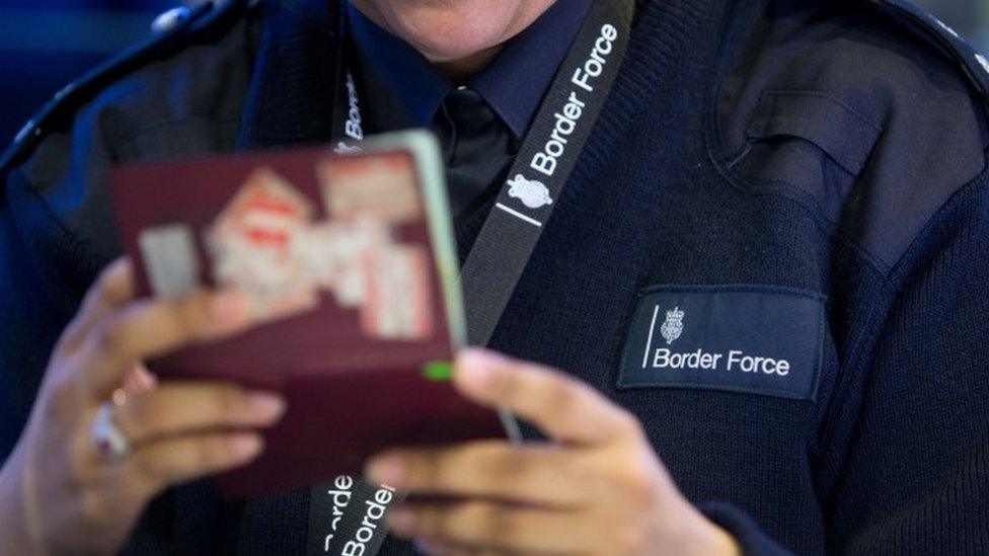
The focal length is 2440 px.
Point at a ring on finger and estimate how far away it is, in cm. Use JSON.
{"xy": [109, 429], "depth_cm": 86.1}
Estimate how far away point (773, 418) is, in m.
1.06
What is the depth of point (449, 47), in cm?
106.8
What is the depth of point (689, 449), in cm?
106.4
